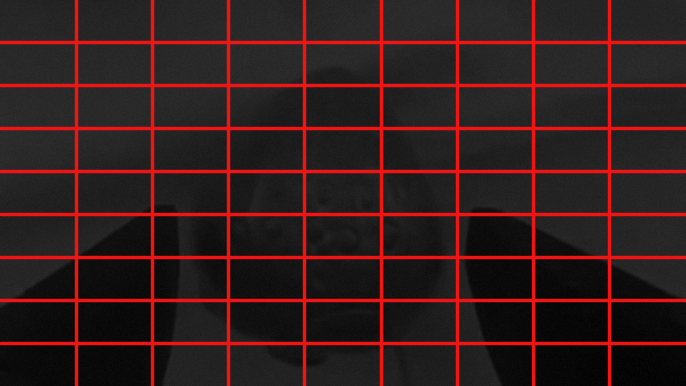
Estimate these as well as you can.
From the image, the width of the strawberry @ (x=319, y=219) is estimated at 4.3cm.
